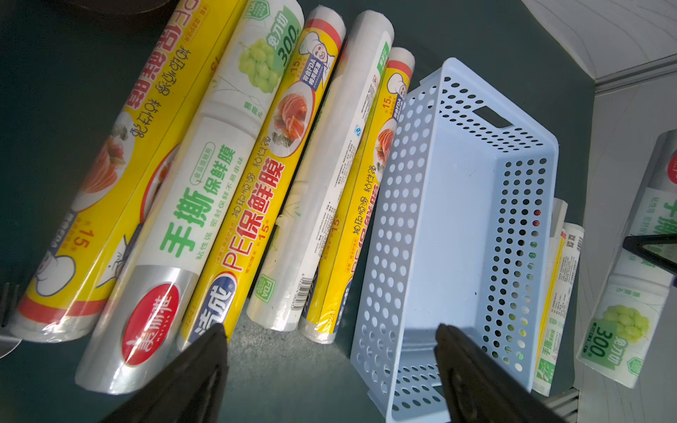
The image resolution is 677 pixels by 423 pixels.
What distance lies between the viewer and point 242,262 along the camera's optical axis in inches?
7.56

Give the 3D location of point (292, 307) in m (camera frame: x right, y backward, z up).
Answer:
(-0.036, -0.205, -0.083)

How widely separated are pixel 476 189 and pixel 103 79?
46.2 cm

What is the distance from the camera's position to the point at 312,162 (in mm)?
219

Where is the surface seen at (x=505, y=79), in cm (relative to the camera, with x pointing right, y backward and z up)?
(31.0, -42.9, 21.4)

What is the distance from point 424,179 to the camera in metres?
0.252

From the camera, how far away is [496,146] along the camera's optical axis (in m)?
0.386

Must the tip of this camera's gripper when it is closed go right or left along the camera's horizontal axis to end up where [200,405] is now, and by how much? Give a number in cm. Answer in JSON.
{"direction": "left", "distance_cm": 4.5}

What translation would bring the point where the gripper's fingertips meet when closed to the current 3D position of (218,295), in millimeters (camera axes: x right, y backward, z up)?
(-90, -90, -16)

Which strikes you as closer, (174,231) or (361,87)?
(174,231)

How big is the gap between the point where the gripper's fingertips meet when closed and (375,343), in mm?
198

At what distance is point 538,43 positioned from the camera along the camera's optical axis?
486 mm

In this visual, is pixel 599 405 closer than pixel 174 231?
No

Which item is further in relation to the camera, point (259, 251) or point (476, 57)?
point (476, 57)

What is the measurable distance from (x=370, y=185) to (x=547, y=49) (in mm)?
571

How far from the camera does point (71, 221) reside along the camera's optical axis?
0.148 metres

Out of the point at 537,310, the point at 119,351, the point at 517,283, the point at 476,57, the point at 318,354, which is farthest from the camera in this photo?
the point at 476,57

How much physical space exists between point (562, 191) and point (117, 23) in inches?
30.68

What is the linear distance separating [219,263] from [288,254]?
0.179 ft

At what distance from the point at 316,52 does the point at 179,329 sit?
9.74 inches

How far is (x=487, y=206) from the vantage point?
1.311ft

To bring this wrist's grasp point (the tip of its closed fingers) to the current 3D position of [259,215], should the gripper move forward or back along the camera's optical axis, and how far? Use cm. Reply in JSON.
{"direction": "forward", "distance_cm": 10.2}

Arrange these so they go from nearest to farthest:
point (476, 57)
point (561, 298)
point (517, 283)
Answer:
point (517, 283), point (476, 57), point (561, 298)

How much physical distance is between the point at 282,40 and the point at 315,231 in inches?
6.07

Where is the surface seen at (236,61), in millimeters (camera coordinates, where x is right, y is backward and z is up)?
(-75, -182, 103)

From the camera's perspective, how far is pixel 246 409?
23.4cm

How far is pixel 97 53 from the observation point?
180mm
